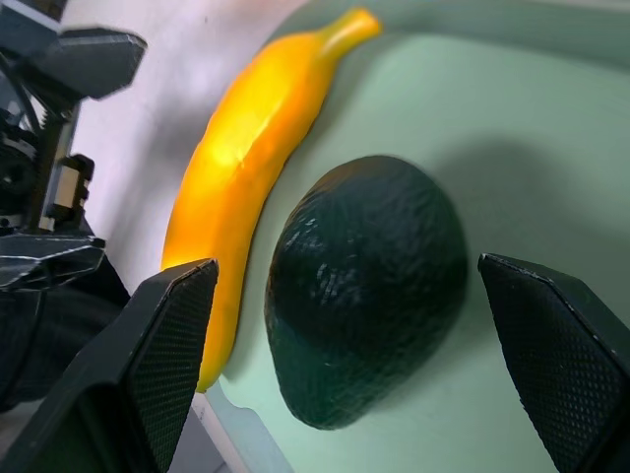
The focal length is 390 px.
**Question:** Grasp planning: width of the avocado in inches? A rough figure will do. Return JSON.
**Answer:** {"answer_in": 3}

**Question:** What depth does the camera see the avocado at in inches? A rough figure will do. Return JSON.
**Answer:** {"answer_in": 4}

